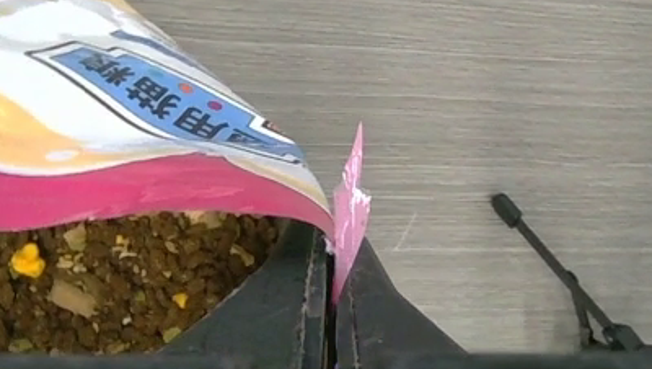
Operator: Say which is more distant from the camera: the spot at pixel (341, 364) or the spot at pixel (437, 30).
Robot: spot at pixel (437, 30)
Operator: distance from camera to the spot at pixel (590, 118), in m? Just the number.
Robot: 0.473
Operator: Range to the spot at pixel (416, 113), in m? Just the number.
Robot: 0.453
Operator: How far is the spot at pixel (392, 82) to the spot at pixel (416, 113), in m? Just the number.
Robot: 0.025
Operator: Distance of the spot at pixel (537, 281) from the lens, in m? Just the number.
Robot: 0.454
